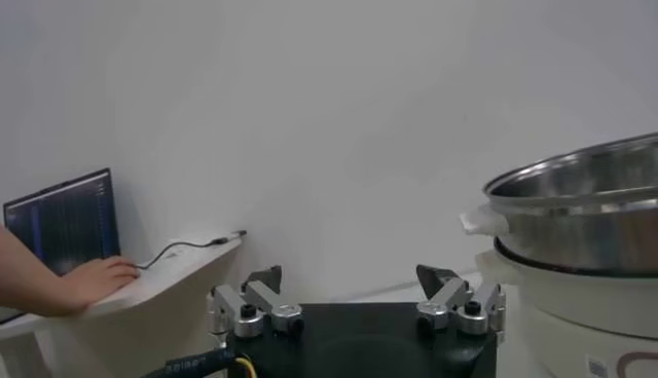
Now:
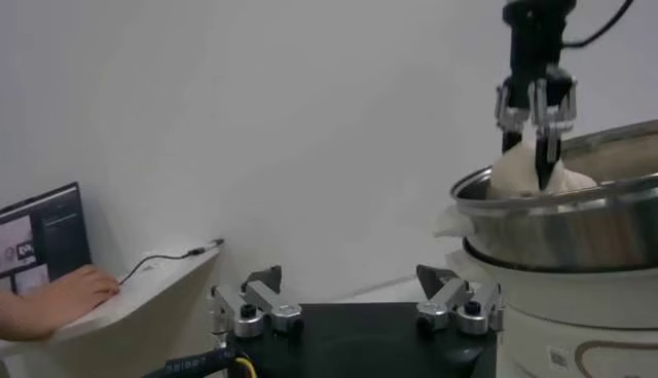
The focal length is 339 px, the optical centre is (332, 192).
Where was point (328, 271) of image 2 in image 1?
[349, 267]
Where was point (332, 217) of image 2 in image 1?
[355, 213]
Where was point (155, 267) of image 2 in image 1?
[179, 254]
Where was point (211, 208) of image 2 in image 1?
[235, 198]
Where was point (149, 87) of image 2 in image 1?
[181, 78]
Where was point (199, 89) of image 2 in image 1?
[230, 81]
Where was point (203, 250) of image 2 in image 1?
[226, 240]
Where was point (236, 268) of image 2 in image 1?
[259, 259]
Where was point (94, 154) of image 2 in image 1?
[126, 141]
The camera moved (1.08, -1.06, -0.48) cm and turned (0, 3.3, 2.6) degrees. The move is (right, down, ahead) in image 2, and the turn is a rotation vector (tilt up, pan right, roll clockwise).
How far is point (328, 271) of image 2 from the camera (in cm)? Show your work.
In image 1: (349, 267)
Lens distortion: small
With the camera's turn undone = (349, 267) rotated by (0, -3.3, -2.6) degrees = (333, 266)
Parallax in x = 333 - 328 = 5 px, too small to triangulate
Estimated depth: about 78.4 cm
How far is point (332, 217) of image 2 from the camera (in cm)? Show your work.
In image 1: (355, 213)
Lens distortion: small
With the camera's turn undone = (355, 213) rotated by (0, -3.3, -2.6) degrees = (336, 212)
Parallax in y = 212 - 217 = -5 px, too small to triangulate
Estimated depth: about 76.7 cm
